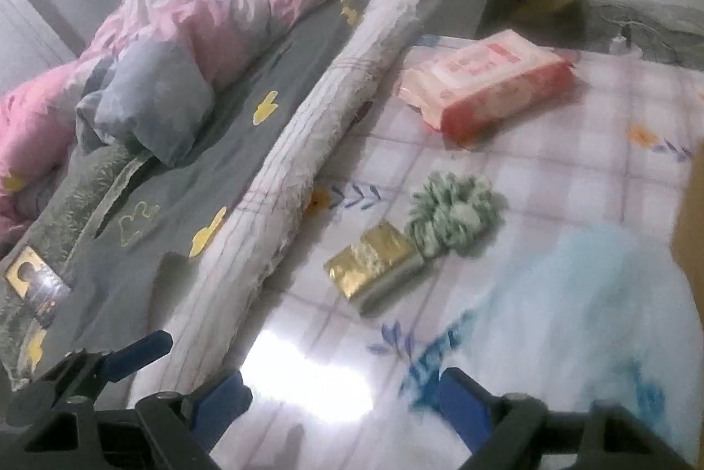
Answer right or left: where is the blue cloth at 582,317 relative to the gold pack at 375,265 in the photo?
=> right
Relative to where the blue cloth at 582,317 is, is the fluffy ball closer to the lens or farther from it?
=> farther
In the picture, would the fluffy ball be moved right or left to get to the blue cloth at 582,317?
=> right
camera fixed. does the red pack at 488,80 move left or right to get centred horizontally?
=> left
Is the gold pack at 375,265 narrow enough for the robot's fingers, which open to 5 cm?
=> no
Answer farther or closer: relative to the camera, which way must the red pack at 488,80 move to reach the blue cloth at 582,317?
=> closer
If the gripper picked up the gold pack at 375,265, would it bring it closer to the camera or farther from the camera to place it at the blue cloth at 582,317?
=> closer
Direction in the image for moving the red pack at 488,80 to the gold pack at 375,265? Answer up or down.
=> down
